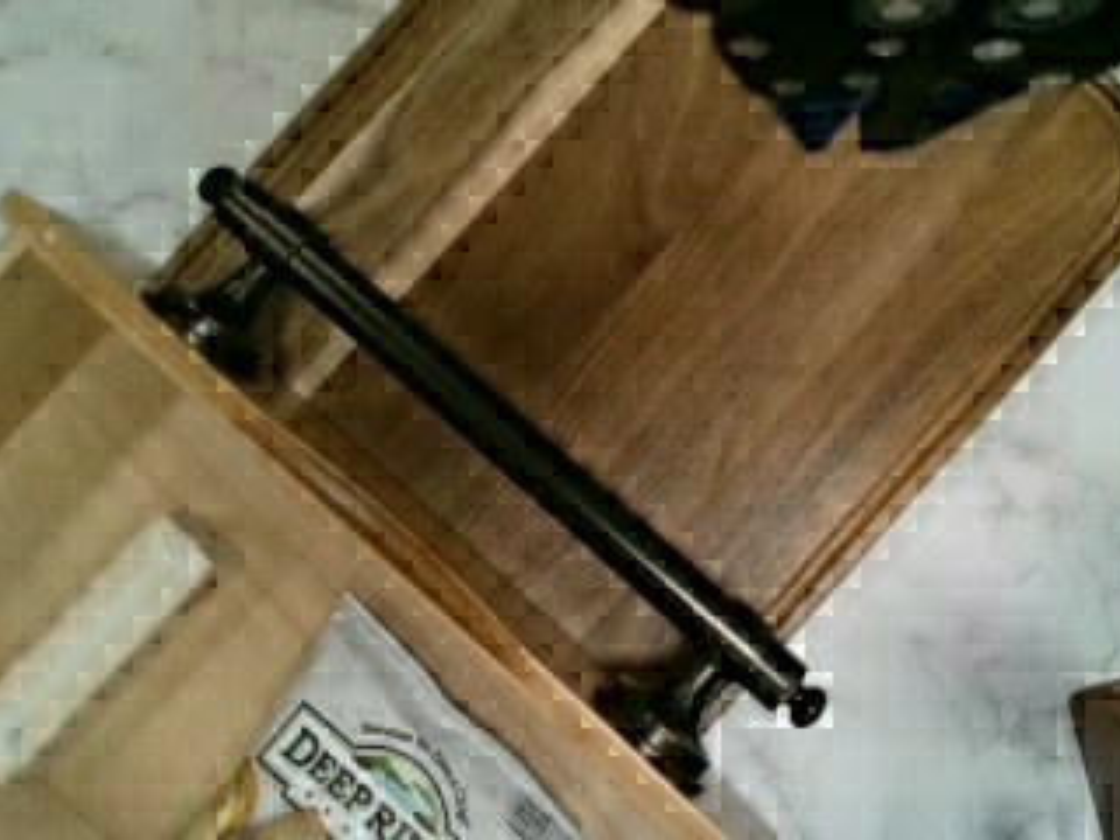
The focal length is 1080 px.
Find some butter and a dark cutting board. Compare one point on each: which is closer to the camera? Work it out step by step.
Butter: at (85, 642), depth ≈ 42.2 cm
Dark cutting board: at (757, 299), depth ≈ 46.4 cm
Comparison: 42.2 < 46.4
Answer: butter
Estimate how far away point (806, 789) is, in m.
0.460
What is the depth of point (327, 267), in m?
0.405
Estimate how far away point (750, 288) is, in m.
0.465
